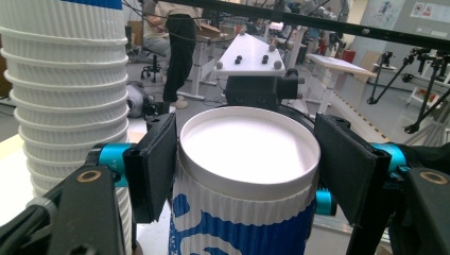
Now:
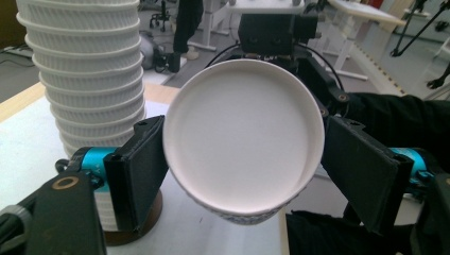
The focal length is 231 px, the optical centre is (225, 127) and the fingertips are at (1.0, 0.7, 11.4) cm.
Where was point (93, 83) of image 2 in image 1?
[75, 136]
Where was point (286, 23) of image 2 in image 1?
[269, 85]
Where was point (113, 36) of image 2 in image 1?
[99, 91]
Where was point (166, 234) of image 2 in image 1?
out of view
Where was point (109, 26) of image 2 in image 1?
[97, 82]
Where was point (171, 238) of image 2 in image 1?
out of view
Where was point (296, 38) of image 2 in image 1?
[280, 99]
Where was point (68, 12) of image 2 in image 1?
[56, 70]
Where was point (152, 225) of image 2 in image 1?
out of view
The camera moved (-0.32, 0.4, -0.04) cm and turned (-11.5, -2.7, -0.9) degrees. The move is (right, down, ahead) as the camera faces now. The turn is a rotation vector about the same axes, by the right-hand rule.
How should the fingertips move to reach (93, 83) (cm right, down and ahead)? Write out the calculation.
Same point in image 1: (75, 136)
Lens distortion: small
Without the rotation = (75, 136) rotated by (11.5, 2.7, 0.9) degrees = (88, 87)
Parallax in x = 88 − 93 = -5 px, too small to triangulate
Estimated depth ≈ 17.1 cm
Right of the camera = (x − centre x) × depth ÷ focal length = (93 − 225) × 17.1 ÷ 231 = -9.8 cm
Down from the camera = (y − centre y) × depth ÷ focal length = (83 − 127) × 17.1 ÷ 231 = -3.3 cm
From the fingertips = (right, down, depth) − fingertips = (-9.8, -3.3, 17.1) − (1.0, 0.7, 11.4) = (-10.8, -4.0, 5.7) cm
Between the fingers? no
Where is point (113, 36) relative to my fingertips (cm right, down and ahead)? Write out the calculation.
Same point in image 1: (99, 91)
Lens distortion: small
Without the rotation = (99, 91) rotated by (11.5, 2.7, 0.9) degrees = (107, 41)
Parallax in x = 107 − 113 = -6 px, too small to triangulate
Estimated depth ≈ 16.2 cm
Right of the camera = (x − centre x) × depth ÷ focal length = (113 − 225) × 16.2 ÷ 231 = -7.9 cm
Down from the camera = (y − centre y) × depth ÷ focal length = (36 − 127) × 16.2 ÷ 231 = -6.4 cm
From the fingertips = (right, down, depth) − fingertips = (-7.9, -6.4, 16.2) − (1.0, 0.7, 11.4) = (-8.9, -7.1, 4.8) cm
Between the fingers? no
